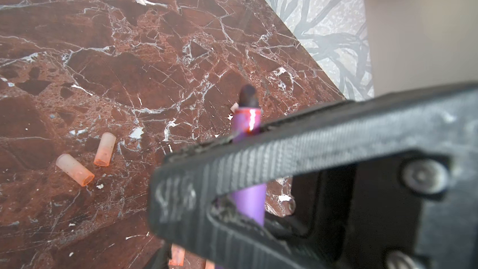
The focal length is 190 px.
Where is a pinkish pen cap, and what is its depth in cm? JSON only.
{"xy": [103, 155], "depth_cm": 22.4}
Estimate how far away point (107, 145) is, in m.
0.231
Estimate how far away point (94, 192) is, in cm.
21.5
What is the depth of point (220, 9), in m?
0.502
